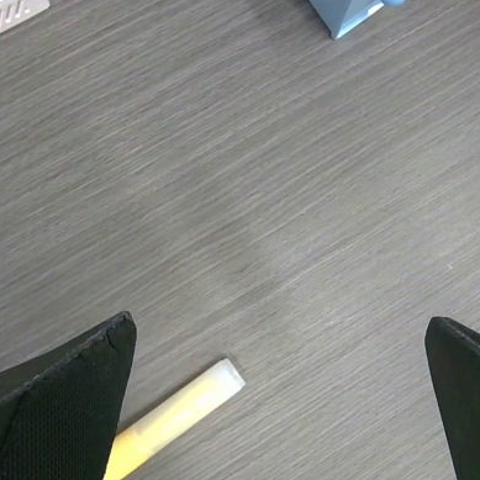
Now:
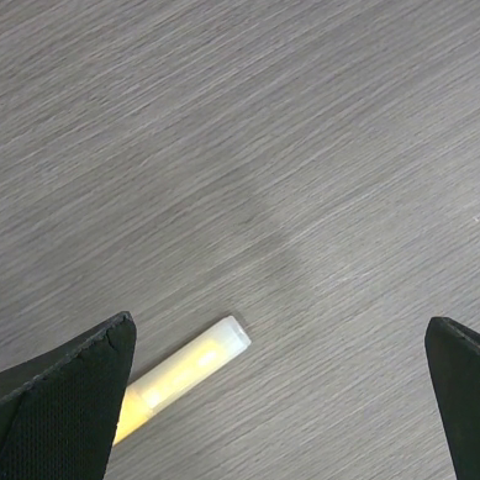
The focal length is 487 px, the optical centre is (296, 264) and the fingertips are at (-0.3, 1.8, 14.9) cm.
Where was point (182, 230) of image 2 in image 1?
[180, 279]
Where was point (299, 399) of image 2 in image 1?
[289, 436]
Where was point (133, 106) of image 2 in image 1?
[137, 165]
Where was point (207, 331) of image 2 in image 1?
[204, 373]
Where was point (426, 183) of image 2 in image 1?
[404, 234]
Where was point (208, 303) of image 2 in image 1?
[205, 346]
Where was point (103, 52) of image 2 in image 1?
[109, 116]
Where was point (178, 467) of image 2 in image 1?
out of view
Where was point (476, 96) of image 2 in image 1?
[448, 156]
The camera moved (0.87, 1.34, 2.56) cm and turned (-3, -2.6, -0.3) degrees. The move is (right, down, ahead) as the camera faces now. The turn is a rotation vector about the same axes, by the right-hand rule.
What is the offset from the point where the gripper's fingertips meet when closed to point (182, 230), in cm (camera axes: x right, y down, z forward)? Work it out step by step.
In image 1: (180, 279)
Lens distortion: small
With the camera's turn undone = (180, 279) rotated by (3, 2.6, 0.3) degrees = (203, 253)
Parallax in y = 253 - 230 = 23 px
Pixels from centre = 253 - 264 = -11 px
Depth = (focal length * move down - pixels from centre * move ahead) / parallax = (487 * 1.34 - (-11) * 2.56) / 23 = (652.58 - (-28.16)) / 23 = 680.74 / 23 = 29.6 cm
Right of the camera = (x - centre x) * depth / focal length = (182 - 296) * 29.6 / 487 = -6.9 cm
Down from the camera = (y - centre y) * depth / focal length = (230 - 264) * 29.6 / 487 = -2.1 cm
From the fingertips = (right, down, depth) - fingertips = (-6.9, -2.1, 29.6) - (-0.3, 1.8, 14.9) = (-6.6, -3.9, 14.7) cm
Would closing now pinch that exact spot? no
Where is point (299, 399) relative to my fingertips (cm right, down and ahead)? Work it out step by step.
In image 1: (289, 436)
Lens distortion: small, but the point shifts too little to triangulate reliably
Depth: about 31.4 cm
Right of the camera = (x - centre x) * depth / focal length = (299 - 296) * 31.4 / 487 = 0.2 cm
Down from the camera = (y - centre y) * depth / focal length = (399 - 264) * 31.4 / 487 = 8.7 cm
From the fingertips = (right, down, depth) - fingertips = (0.2, 8.7, 31.4) - (-0.3, 1.8, 14.9) = (0.5, 6.9, 16.5) cm
Would closing now pinch that exact spot? no
